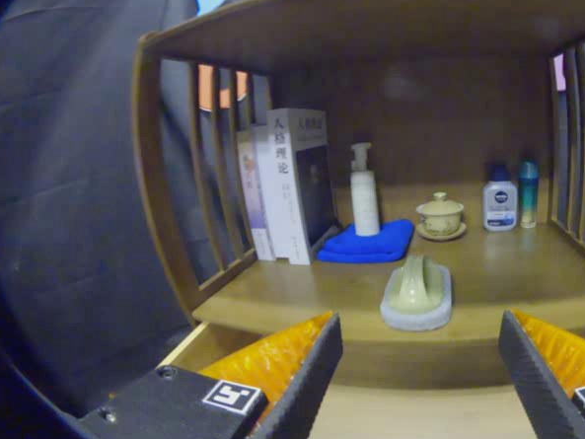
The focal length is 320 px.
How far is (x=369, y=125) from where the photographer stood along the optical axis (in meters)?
0.545

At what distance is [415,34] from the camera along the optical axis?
1.102 feet

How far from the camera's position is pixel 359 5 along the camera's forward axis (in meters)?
0.259

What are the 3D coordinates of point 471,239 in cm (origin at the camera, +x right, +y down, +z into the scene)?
(29.5, 4.3, 47.2)

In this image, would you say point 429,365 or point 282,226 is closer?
point 429,365

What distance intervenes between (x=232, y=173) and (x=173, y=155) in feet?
2.899

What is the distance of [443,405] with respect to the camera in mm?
271

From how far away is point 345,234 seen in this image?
56.4 centimetres

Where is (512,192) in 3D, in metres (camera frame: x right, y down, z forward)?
(0.367, -0.049, 0.442)

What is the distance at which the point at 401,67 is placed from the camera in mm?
484

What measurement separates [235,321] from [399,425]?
22.9 cm

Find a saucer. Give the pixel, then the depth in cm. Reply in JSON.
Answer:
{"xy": [442, 235], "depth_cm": 48.5}

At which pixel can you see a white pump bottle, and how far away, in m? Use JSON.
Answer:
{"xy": [365, 192], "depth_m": 0.544}

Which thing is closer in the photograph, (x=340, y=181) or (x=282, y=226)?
(x=282, y=226)

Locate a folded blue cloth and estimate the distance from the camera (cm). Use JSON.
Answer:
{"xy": [368, 244], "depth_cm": 49.0}

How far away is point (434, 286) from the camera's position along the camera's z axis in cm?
29.8

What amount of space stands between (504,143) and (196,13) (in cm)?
130.9

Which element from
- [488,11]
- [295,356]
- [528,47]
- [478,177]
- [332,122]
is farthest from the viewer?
[332,122]

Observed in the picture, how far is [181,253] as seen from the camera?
1.293 ft

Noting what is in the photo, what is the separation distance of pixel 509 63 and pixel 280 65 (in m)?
0.412
